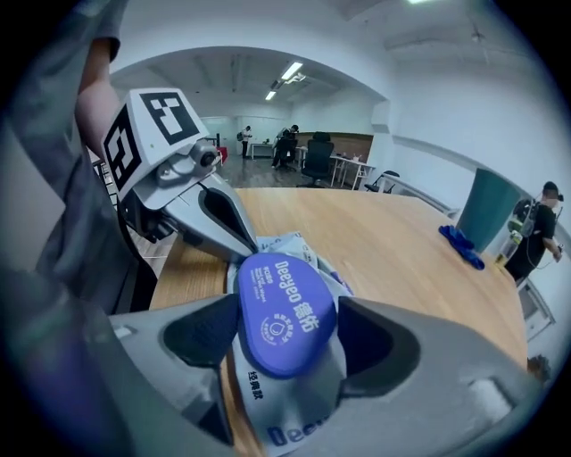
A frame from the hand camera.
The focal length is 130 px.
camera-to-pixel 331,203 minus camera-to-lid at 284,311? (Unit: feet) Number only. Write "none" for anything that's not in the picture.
1

